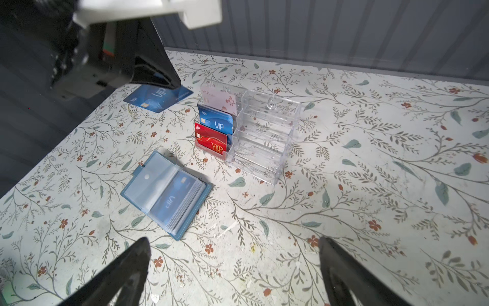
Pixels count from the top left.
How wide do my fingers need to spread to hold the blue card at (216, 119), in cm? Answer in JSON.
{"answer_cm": 4.0}
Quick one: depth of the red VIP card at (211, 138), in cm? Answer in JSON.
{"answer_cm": 35.6}
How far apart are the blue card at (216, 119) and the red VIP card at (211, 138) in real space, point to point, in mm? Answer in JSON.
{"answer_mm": 40}
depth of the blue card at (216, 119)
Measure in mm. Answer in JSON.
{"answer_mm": 341}
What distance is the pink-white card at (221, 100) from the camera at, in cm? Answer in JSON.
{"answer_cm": 33.5}
